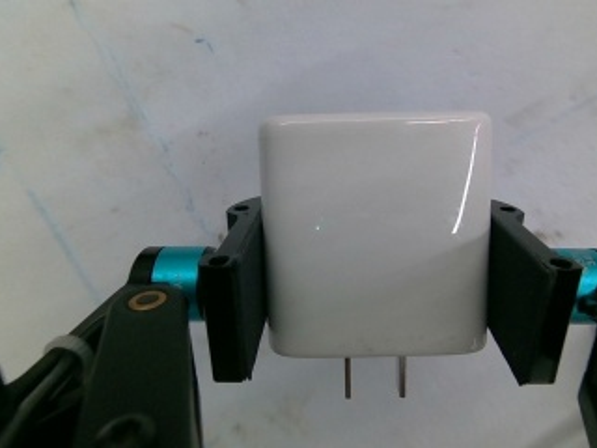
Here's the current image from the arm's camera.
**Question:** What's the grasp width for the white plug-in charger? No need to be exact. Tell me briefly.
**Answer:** About 49 millimetres.

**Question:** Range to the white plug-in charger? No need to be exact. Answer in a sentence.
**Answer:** I'd say 86 millimetres.

